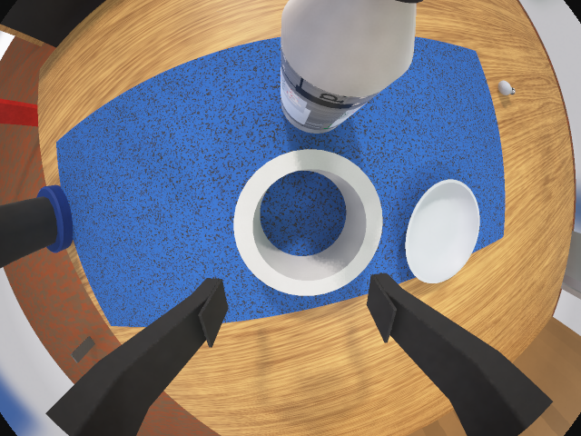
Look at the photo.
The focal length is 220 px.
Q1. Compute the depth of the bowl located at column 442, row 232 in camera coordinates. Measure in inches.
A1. 7.6

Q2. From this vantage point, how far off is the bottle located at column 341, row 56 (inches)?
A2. 2.3

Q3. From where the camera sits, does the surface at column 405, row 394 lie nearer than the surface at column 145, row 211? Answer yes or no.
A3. No.

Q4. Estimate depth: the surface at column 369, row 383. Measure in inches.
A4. 9.6

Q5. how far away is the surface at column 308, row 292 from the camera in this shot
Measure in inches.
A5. 5.9

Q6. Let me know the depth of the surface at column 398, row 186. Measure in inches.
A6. 7.3

